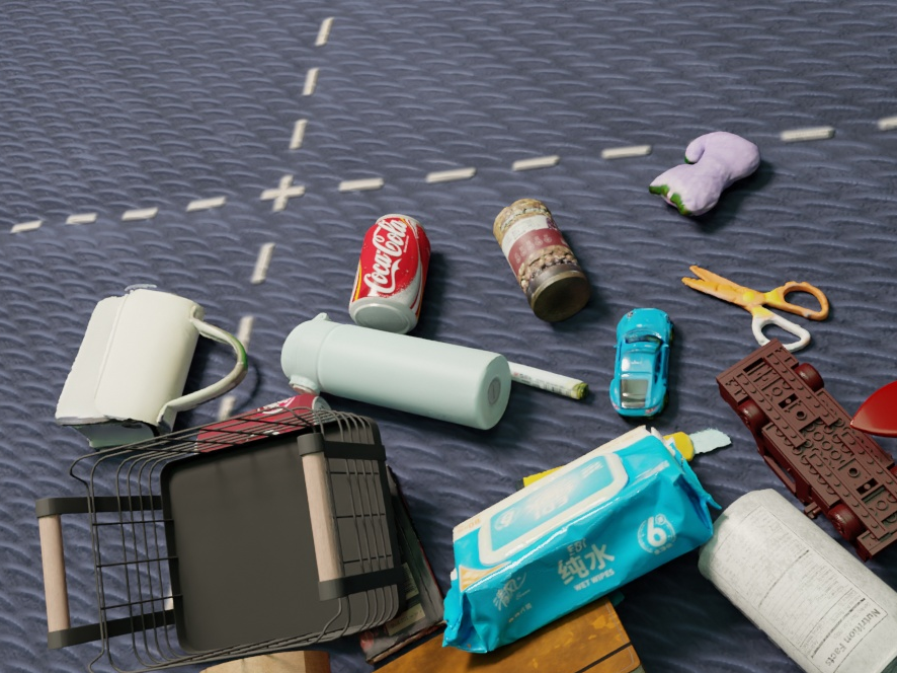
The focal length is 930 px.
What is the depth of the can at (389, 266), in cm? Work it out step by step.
Edge pixels: (403, 214), (379, 329)
True size parallel to the image plane ≈ 11.0 cm
Apparent size = sqrt((403 - 379)^2 + (329 - 214)^2) = 117 px
Depth = focal length * true size / apparent size = 930 * 11.0 / 117 = 87.4 cm
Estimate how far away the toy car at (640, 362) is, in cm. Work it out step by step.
Edge pixels: (645, 308), (636, 417)
True size parallel to the image plane ≈ 9.1 cm
Apparent size = sqrt((645 - 636)^2 + (417 - 308)^2) = 109 px
Depth = focal length * true size / apparent size = 930 * 9.1 / 109 = 77.6 cm
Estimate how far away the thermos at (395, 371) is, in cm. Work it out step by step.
Edge pixels: (283, 345), (509, 394)
True size parallel to the image plane ≈ 20.3 cm
Apparent size = sqrt((509 - 283)^2 + (394 - 345)^2) = 231 px
Depth = focal length * true size / apparent size = 930 * 20.3 / 231 = 81.7 cm
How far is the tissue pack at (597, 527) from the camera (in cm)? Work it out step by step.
Edge pixels: (443, 645), (716, 503)
True size parallel to the image plane ≈ 22.1 cm
Apparent size = sqrt((716 - 443)^2 + (645 - 503)^2) = 308 px
Depth = focal length * true size / apparent size = 930 * 22.1 / 308 = 66.7 cm
